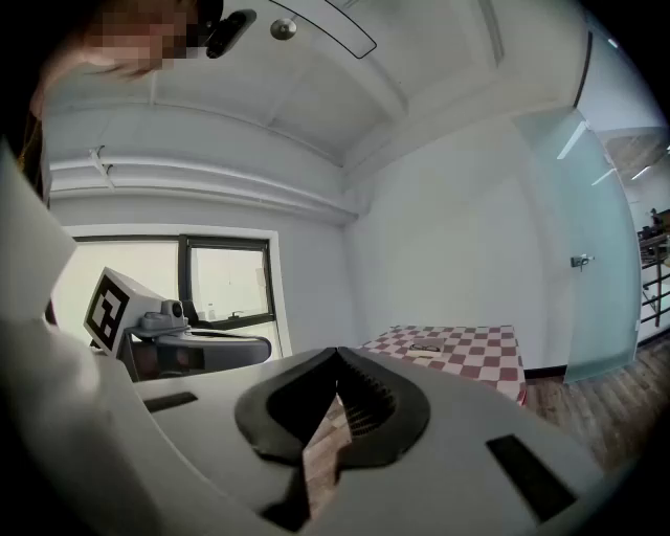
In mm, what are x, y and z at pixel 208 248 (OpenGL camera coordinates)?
(-1309, 202, -1355)

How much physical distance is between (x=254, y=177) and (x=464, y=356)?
5.645 ft

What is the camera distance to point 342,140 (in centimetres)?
218.6

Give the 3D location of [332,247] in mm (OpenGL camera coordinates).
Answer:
(-61, 287, -2167)

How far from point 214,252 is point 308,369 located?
1.837 metres

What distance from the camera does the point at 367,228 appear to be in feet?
6.709

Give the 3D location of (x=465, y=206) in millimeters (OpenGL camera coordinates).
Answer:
(1226, 588, -1208)

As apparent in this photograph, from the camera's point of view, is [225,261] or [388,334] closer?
[388,334]

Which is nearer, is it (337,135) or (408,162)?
(408,162)

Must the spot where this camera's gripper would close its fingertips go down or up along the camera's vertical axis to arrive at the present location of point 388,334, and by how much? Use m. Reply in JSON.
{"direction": "down", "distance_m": 0.413}

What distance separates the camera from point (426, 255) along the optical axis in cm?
151.5

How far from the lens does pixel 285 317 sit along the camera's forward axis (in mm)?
1531

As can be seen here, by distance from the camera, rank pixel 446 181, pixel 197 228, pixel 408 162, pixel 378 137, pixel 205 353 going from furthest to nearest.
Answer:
pixel 378 137 → pixel 408 162 → pixel 446 181 → pixel 197 228 → pixel 205 353

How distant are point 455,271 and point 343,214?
4.843ft

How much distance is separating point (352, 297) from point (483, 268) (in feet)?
5.351

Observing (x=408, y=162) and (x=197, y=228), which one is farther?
(x=408, y=162)

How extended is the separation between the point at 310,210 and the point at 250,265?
928mm

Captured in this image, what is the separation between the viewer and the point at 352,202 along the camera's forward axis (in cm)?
194.7

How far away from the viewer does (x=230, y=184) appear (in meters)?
1.040

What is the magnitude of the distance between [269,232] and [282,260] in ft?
1.108

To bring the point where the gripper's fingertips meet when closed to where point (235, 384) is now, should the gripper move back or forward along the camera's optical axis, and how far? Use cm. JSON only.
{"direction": "back", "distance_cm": 5.8}

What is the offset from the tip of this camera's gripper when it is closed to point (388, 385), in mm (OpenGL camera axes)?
(29, 4, 51)

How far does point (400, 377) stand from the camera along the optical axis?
0.200ft

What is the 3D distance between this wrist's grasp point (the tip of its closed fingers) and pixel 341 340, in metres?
2.069

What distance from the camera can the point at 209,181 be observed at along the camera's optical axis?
3.047 ft

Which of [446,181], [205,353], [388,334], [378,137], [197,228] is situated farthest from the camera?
[378,137]

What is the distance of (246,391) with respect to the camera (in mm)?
46
